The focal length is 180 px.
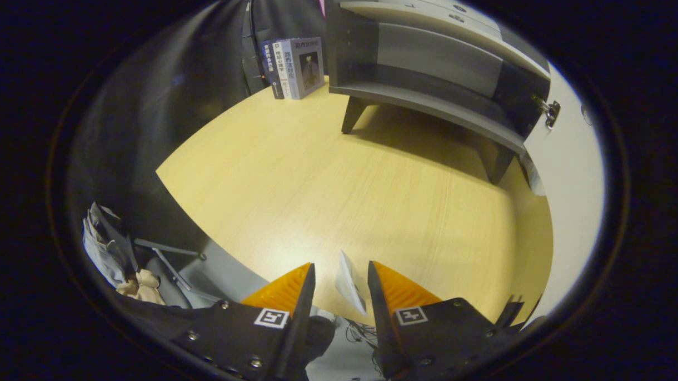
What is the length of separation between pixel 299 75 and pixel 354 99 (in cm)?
28.0

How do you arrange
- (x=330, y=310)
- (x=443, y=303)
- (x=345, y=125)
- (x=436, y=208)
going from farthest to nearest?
(x=345, y=125)
(x=436, y=208)
(x=330, y=310)
(x=443, y=303)

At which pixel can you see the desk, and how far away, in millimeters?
(327, 178), 306 millimeters

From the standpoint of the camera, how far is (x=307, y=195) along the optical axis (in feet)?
0.95

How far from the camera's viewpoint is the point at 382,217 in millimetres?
254

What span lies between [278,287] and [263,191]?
0.760ft

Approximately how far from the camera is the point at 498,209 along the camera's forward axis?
9.48 inches

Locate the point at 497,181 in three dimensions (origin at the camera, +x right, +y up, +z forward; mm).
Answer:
(324, 24, 268)

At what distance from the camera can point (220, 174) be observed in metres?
0.34

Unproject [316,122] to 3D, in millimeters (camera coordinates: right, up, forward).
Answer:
(-55, 190, 413)

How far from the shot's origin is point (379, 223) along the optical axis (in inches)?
9.80

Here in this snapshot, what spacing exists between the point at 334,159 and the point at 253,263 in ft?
0.81

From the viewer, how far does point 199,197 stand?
30.2 cm

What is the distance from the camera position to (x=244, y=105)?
533mm

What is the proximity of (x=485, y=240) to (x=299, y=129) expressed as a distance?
45.8cm

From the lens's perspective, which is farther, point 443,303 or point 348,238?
point 348,238

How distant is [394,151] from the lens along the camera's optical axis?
33.2cm

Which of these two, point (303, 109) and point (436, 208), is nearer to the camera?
point (436, 208)
